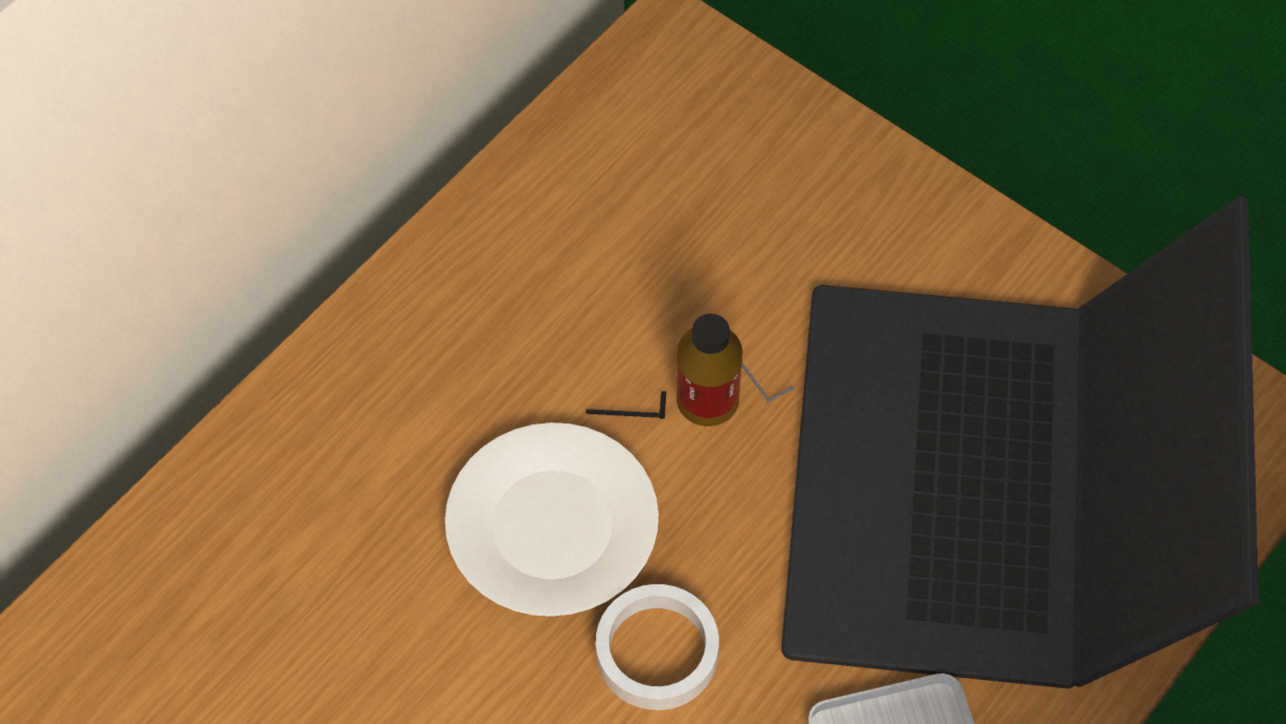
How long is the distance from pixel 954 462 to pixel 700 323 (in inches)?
9.64

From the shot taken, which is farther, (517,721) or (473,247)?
(473,247)

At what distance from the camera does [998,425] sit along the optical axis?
1844 millimetres

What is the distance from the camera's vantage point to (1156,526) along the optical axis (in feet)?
5.56

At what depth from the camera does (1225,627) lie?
269.9cm

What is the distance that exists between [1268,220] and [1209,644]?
630 mm

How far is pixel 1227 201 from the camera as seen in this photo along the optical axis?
9.848 feet

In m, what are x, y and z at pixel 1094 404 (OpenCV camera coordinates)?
(0.372, 0.035, 1.829)

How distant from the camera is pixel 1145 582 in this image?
168.5 centimetres

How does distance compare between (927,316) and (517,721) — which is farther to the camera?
(927,316)

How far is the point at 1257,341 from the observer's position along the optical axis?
9.498 ft

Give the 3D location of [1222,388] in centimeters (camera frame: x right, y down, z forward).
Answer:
(43.6, 2.0, 167.2)

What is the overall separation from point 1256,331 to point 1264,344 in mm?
21

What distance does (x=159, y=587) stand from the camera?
178.9 cm

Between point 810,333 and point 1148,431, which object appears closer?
point 1148,431

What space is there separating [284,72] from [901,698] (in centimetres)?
69.5

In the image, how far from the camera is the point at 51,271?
1.67 m
